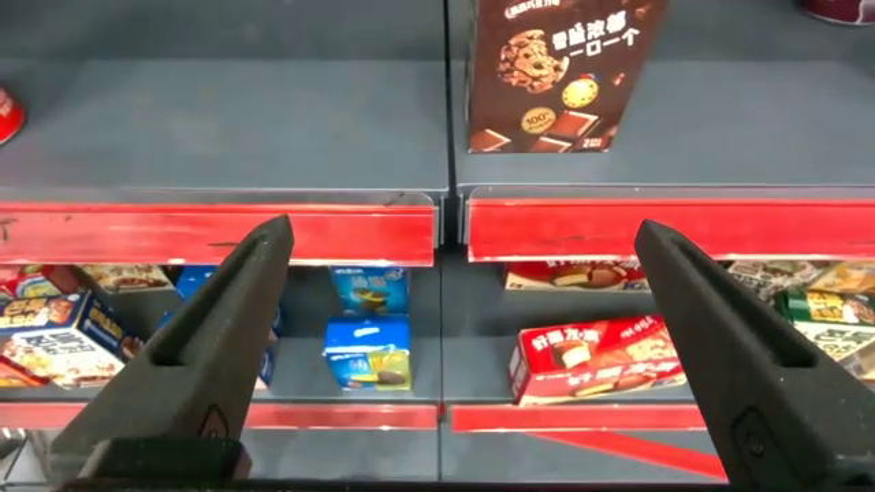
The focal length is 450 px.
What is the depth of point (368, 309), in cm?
61.7
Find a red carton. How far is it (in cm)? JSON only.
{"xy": [579, 361], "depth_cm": 50.9}
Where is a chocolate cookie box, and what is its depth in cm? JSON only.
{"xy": [561, 49], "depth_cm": 23.1}
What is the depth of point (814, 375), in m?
0.073
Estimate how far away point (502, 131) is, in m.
0.272
